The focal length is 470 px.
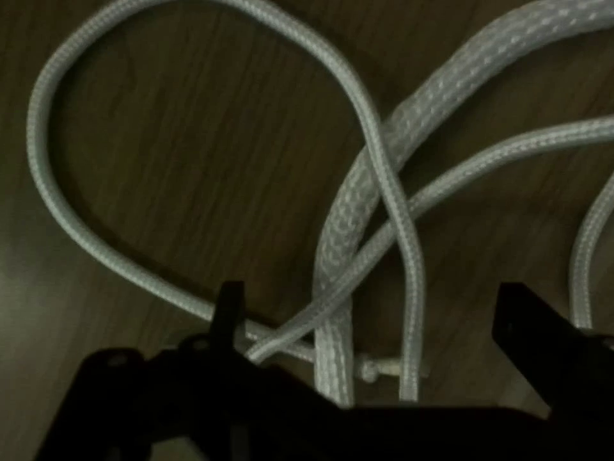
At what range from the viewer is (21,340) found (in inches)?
6.84

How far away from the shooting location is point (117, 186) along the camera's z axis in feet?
0.53

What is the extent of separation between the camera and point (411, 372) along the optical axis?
16.9cm

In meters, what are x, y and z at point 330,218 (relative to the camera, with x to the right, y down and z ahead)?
(0.008, -0.004, 0.159)

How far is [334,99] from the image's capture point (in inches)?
6.22

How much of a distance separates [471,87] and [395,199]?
0.04 metres

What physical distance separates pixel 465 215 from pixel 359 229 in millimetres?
40

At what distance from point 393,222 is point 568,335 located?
56mm

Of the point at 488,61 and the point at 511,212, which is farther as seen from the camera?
the point at 511,212

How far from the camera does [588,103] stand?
163mm

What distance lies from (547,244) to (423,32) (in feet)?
0.29

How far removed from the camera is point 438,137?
0.16 meters

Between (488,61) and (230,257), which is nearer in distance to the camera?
(488,61)

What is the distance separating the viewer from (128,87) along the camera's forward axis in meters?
0.15

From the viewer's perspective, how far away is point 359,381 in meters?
0.18

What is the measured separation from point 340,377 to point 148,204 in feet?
0.30

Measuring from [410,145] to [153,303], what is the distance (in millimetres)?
107

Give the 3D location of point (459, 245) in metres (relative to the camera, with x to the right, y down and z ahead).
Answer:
(0.055, 0.005, 0.173)

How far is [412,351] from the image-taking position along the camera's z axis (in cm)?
16.5

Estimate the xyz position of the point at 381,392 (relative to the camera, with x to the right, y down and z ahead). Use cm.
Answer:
(2.9, 6.4, 18.6)
